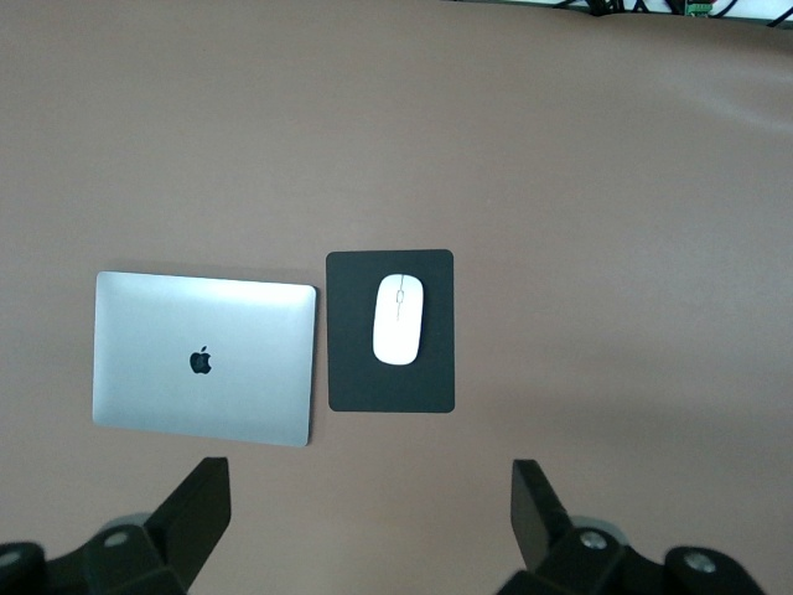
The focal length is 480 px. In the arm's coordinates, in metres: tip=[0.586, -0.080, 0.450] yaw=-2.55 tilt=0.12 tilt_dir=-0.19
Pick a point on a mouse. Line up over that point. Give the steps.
Mouse: pixel (400, 294)
Spot straight below the gripper: (423, 349)
Offset right in the picture: about -0.026 m
Offset up in the picture: about 0.071 m
Picture right, in the arm's axes = (cos(yaw), sin(yaw)) = (cos(-2.55), sin(-2.55)) = (-0.830, -0.558)
Picture up, in the arm's axes = (-sin(yaw), cos(yaw)) = (0.558, -0.830)
Move = offset right * picture right + offset up * picture up = -0.026 * (-0.830, -0.558) + 0.071 * (0.558, -0.830) = (0.061, -0.044) m
Goal = tip + move = (0.586, -0.080) + (0.061, -0.044) = (0.647, -0.124) m
Length of the move = sqrt(0.061^2 + (-0.044)^2) = 0.075 m
Already lined up (within 0.02 m)? 0.075 >= 0.02, so no
